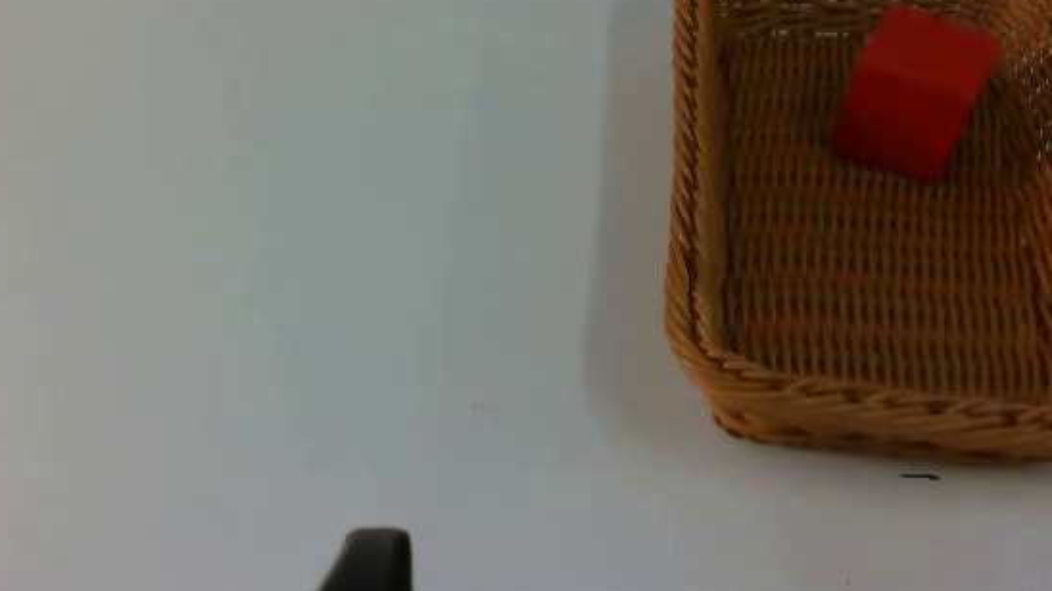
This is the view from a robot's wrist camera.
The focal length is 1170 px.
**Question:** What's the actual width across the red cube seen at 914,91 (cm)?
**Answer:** 5.0 cm

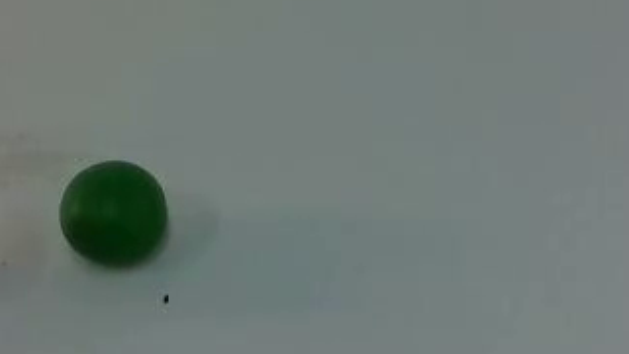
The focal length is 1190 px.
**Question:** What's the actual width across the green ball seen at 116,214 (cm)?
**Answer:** 4.3 cm

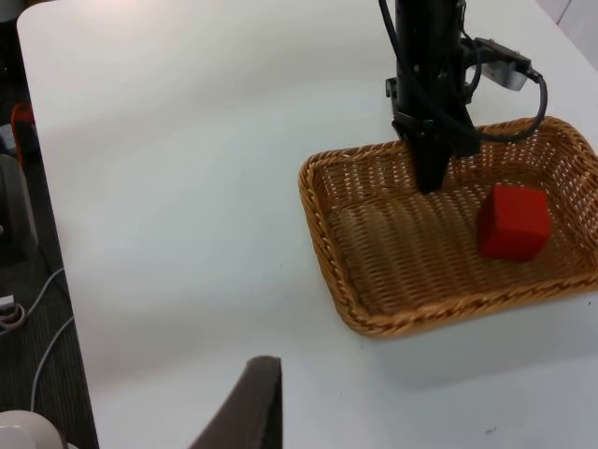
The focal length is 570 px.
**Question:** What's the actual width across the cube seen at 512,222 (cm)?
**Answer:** 6.8 cm

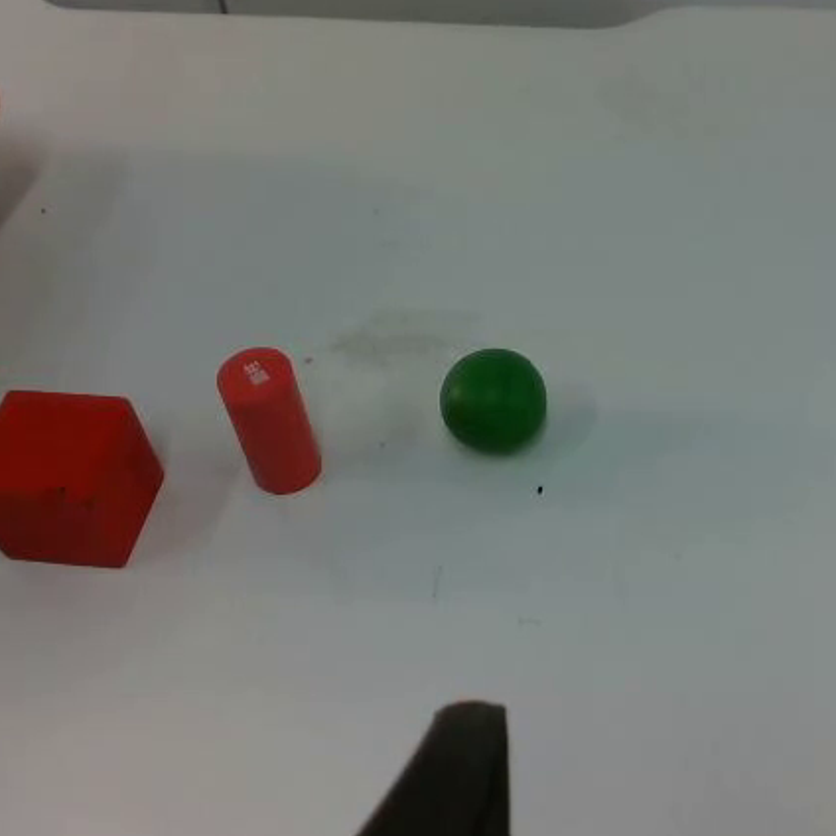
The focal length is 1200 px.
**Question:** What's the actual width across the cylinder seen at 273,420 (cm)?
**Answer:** 2.8 cm

